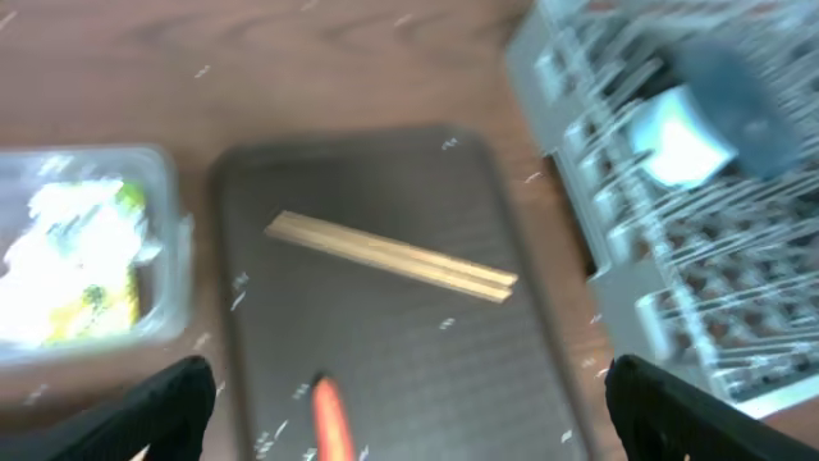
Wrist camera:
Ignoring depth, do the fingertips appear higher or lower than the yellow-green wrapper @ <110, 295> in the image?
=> Lower.
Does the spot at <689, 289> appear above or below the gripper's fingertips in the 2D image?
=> Above.
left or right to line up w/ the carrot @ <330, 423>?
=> Left.
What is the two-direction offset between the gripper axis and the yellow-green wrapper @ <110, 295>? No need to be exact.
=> 24 cm to the left, then 12 cm down.
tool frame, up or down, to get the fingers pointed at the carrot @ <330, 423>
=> Down.
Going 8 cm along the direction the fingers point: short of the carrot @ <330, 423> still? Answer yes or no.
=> Yes.
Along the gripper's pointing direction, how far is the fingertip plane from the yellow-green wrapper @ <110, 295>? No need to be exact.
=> About 20 cm.
